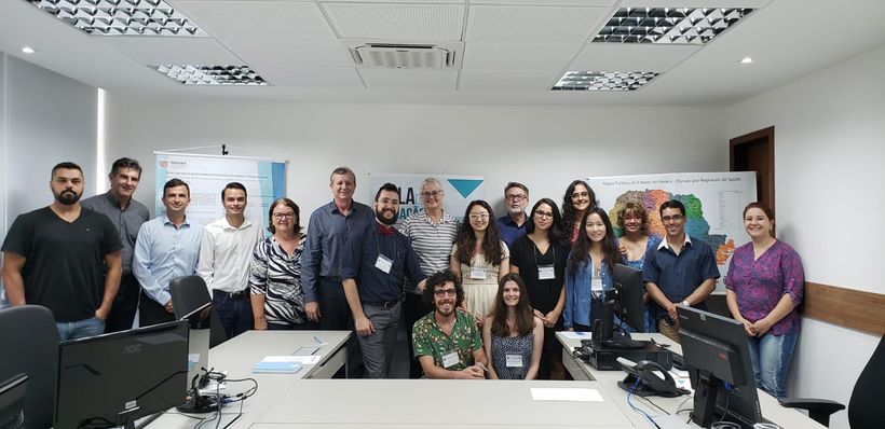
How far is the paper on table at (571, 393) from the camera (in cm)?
206.1
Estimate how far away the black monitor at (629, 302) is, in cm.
244.7
